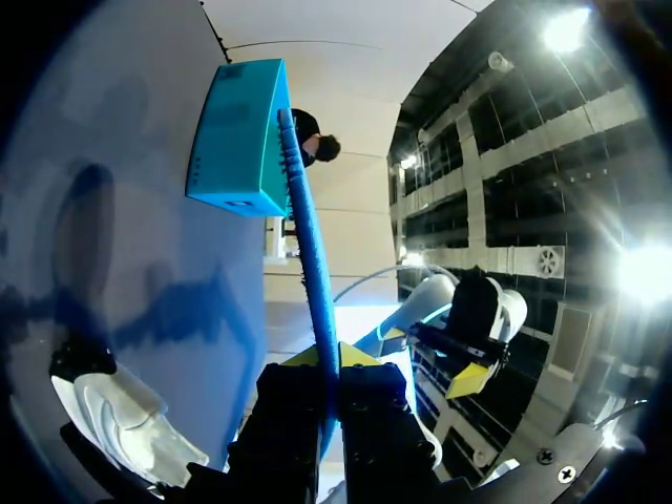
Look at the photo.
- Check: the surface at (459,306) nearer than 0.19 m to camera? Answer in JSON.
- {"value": false}
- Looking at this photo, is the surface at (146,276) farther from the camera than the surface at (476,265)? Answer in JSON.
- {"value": false}
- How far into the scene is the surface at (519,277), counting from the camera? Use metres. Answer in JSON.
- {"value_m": 2.95}
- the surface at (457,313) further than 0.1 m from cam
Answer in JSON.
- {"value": true}
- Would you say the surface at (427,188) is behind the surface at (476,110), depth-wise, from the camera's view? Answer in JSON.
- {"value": true}
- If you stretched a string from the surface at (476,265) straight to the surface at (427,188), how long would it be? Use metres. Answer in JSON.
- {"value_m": 2.43}
